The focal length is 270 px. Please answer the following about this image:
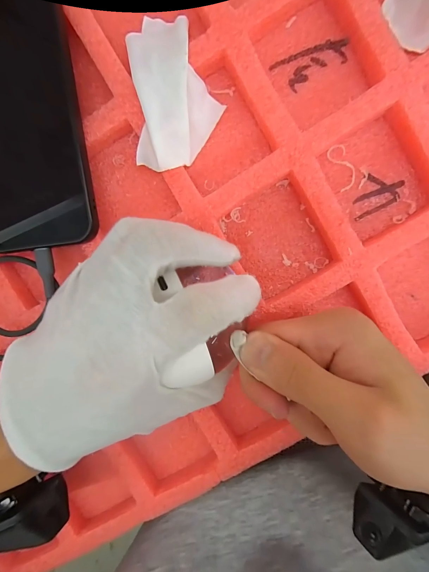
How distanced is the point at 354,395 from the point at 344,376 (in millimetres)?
14

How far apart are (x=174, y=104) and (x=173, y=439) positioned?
0.226 meters

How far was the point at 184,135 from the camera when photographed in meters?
0.163

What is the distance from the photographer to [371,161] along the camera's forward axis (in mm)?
173

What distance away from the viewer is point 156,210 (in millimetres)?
185

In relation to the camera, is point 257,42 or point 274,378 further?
point 257,42

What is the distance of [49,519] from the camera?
0.166m

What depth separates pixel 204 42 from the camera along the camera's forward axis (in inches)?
6.17

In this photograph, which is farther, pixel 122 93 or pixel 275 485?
pixel 275 485

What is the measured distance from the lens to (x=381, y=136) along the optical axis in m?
0.171

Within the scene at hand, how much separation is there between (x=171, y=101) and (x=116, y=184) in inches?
2.49

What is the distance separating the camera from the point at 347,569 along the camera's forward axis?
0.663ft

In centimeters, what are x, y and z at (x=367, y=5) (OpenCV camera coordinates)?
(8.5, -15.6, 15.0)

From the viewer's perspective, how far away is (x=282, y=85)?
6.72 inches

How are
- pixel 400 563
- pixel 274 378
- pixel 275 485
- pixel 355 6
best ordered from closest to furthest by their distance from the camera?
pixel 274 378 → pixel 355 6 → pixel 400 563 → pixel 275 485

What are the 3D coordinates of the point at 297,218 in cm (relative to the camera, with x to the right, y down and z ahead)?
(5.6, -4.5, 18.1)

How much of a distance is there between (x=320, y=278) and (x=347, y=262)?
1.9 centimetres

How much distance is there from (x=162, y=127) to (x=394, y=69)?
0.447ft

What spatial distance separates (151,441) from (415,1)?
322mm

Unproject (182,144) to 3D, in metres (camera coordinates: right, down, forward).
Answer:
(-0.020, -0.087, 0.165)

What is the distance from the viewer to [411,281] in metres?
0.183

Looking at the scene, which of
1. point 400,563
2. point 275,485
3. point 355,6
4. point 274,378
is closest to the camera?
point 274,378
